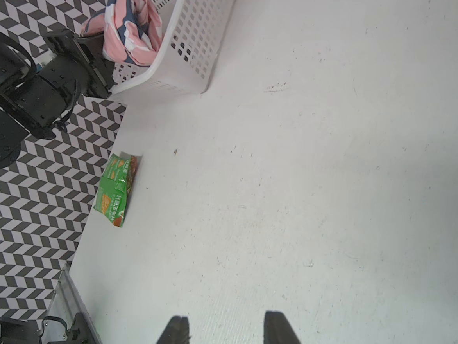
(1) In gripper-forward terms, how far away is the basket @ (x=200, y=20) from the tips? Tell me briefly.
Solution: 0.358 meters ahead.
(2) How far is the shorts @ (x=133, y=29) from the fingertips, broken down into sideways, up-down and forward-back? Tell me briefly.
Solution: The fingertips need to go 0.095 meters left, 0.084 meters up and 0.352 meters forward.
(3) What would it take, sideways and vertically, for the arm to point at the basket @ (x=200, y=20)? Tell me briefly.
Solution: Shift 0.001 meters left and 0.095 meters up.
